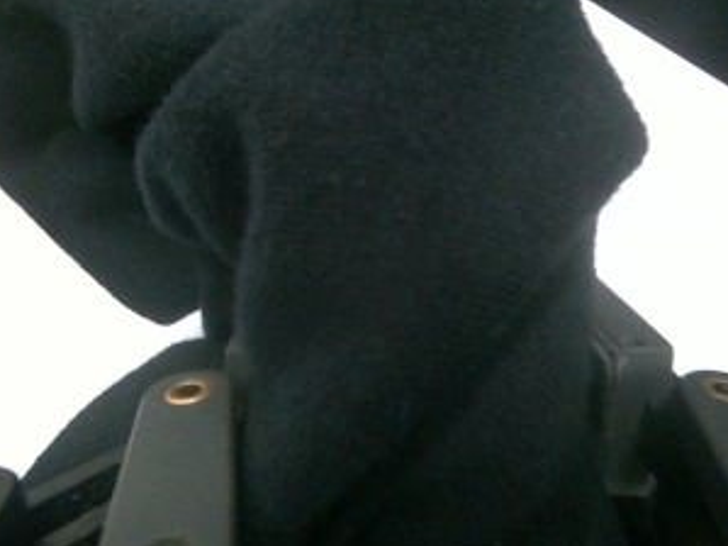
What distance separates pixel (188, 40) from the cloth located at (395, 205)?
4.0cm

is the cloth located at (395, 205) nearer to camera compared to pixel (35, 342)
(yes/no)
Yes

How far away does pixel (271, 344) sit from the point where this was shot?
6.6cm

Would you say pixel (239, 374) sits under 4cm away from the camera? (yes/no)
No

